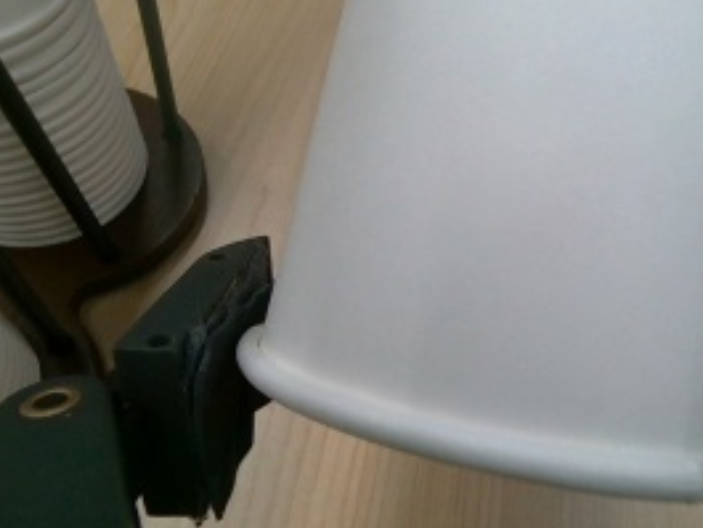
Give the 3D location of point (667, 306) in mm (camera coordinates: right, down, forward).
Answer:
(31, 4, 54)

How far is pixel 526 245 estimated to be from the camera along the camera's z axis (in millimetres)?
53

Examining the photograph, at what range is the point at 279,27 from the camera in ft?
1.064

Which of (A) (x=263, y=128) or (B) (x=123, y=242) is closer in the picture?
(B) (x=123, y=242)

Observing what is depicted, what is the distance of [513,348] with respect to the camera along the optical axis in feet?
0.173

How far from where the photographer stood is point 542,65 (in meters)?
0.054

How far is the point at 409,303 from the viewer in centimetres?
5.5

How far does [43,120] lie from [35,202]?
0.034 m

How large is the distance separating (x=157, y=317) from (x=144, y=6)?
0.171 meters

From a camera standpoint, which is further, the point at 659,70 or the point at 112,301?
the point at 112,301

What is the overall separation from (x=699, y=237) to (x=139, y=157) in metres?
0.224

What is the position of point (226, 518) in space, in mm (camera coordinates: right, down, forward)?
(-40, 82, 190)

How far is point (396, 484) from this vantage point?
0.646 ft

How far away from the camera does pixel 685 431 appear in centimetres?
5.3

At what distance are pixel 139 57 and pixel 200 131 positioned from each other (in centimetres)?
6.0

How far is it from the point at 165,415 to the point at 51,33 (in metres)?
0.149

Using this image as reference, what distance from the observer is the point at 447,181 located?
0.180ft

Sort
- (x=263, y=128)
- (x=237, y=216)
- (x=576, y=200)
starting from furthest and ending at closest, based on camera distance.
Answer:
1. (x=263, y=128)
2. (x=237, y=216)
3. (x=576, y=200)

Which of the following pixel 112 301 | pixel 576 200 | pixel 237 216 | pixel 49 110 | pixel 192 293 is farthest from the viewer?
pixel 237 216

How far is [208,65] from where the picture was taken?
30.5cm

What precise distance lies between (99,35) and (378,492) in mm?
178

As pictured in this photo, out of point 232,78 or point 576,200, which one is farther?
point 232,78

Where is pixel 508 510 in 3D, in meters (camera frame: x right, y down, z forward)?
(0.054, 0.085, 0.193)
